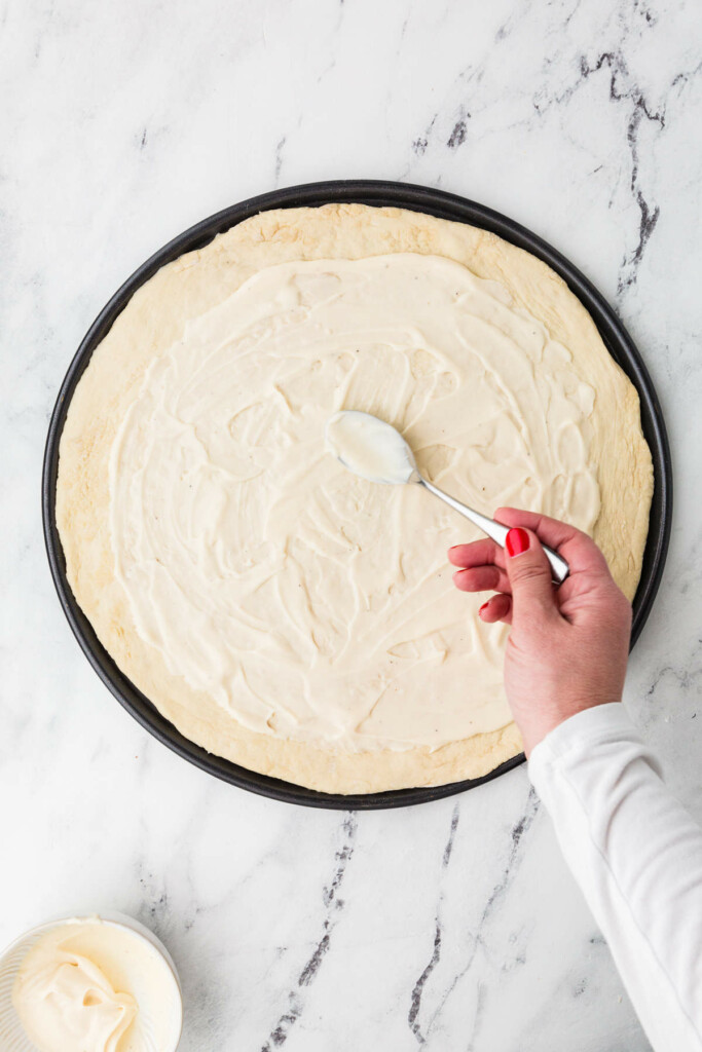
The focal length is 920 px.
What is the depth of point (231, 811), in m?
0.593
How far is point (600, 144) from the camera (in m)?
0.570
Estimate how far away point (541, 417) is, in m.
0.546
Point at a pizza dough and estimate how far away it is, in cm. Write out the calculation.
Pixel: (305, 537)
Edge pixels: (187, 736), (486, 234)
Size in pixels = √((486 - 187)² + (736 - 234)²) = 584 px
True size ≈ 34.8 cm
Depth = focal length · true size / size in pixels = 920 · 34.8 / 584 = 54.8 cm
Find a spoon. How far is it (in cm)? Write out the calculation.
Pixel: (401, 468)
Edge pixels: (327, 422), (567, 573)
Size in pixels = √((567 - 327)² + (573 - 422)²) = 284 px
True size ≈ 16.4 cm
Depth = focal length · true size / size in pixels = 920 · 16.4 / 284 = 53.1 cm
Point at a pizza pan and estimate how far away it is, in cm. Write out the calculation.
Pixel: (358, 197)
Edge pixels: (126, 706), (539, 238)
Size in pixels = √((539 - 126)² + (706 - 238)²) = 624 px
True size ≈ 38.0 cm
Depth = focal length · true size / size in pixels = 920 · 38.0 / 624 = 56.0 cm
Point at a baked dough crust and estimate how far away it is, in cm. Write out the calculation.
Pixel: (208, 293)
Edge pixels: (119, 663), (536, 259)
Size in pixels = √((536 - 119)² + (663 - 259)²) = 581 px
True size ≈ 35.0 cm
Depth = focal length · true size / size in pixels = 920 · 35.0 / 581 = 55.4 cm
